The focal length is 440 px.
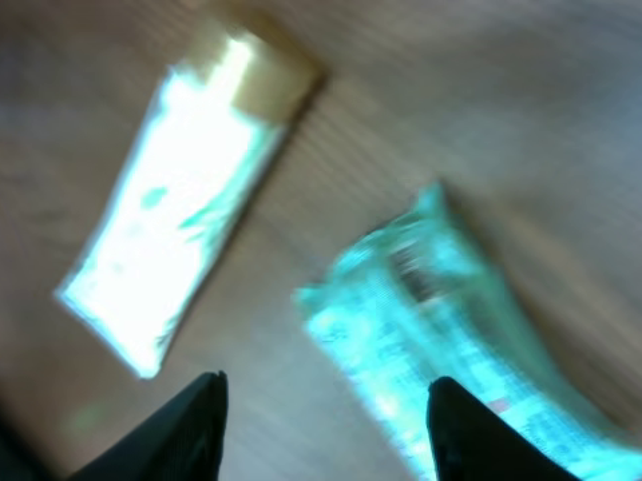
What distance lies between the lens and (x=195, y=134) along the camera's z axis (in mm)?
171

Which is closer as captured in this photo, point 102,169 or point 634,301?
point 634,301

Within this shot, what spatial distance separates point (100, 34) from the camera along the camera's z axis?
23.2cm

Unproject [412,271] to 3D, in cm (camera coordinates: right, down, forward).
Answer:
(3.5, 1.2, 16.6)

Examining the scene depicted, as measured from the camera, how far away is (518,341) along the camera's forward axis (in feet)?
0.540

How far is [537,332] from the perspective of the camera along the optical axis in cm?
17.2

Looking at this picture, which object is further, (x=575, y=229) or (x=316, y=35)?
(x=316, y=35)

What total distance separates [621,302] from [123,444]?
0.168m

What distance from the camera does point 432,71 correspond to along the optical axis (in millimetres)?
167

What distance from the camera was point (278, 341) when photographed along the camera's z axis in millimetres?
228

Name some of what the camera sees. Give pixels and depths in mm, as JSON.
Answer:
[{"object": "packet", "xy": [480, 349], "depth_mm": 159}]

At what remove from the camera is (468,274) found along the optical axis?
0.545 ft

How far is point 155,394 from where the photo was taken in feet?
0.919

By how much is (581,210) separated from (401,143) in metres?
0.072

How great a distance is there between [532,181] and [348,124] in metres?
0.077

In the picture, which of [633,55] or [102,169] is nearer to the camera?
[633,55]

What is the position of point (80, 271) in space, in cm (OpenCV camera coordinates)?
(-14.6, 1.9, 26.6)
